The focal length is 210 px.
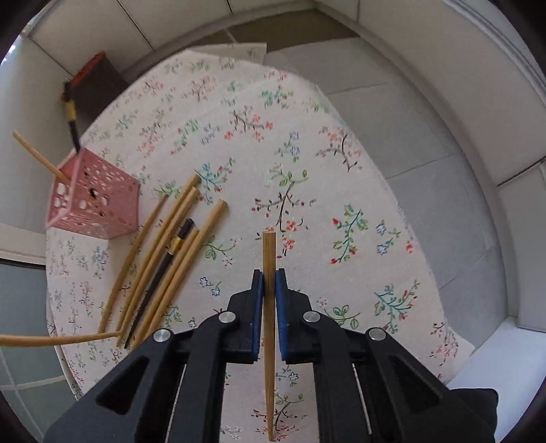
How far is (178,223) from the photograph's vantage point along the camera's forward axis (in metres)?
0.202

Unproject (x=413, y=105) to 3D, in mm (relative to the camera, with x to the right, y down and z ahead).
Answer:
(439, -365, 452)

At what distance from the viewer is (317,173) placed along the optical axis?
0.190m

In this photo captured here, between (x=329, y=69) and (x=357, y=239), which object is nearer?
(x=357, y=239)

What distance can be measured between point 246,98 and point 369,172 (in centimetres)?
16.7

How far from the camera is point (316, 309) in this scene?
0.168 meters

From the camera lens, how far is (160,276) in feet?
0.635

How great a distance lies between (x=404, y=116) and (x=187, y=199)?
605 millimetres

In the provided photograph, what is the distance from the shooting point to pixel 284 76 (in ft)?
0.733

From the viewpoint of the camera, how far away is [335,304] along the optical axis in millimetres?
166

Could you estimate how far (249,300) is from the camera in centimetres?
8.8

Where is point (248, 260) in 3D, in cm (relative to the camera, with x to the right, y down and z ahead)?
(-1.9, 3.2, 18.6)

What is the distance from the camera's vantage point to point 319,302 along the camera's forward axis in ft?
0.555

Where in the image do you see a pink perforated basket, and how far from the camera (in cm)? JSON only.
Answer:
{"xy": [91, 201], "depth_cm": 14.4}

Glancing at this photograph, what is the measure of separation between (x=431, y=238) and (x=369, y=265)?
1.211ft

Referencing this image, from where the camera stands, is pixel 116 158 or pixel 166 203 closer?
pixel 166 203

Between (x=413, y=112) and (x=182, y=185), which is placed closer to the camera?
(x=182, y=185)

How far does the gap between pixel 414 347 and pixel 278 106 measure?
0.964 feet
